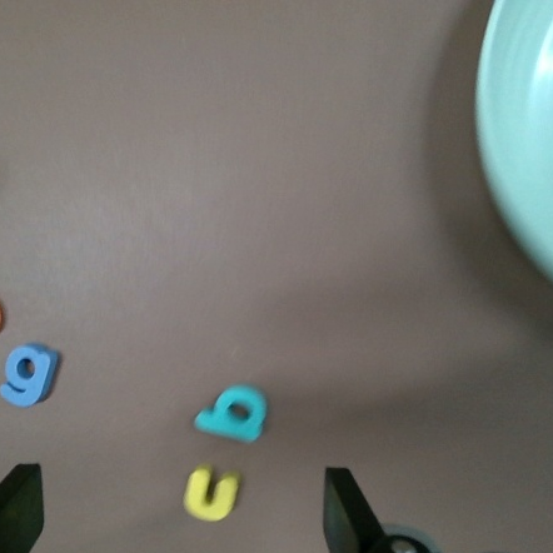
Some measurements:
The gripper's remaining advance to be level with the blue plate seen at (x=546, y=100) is 53 millimetres.
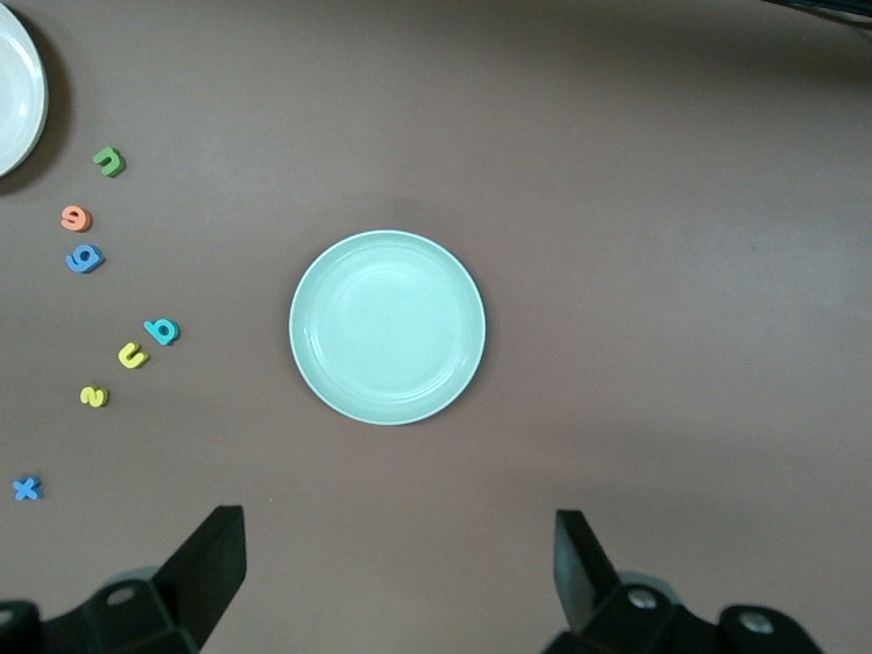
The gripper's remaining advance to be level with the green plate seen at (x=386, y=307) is 394 millimetres.
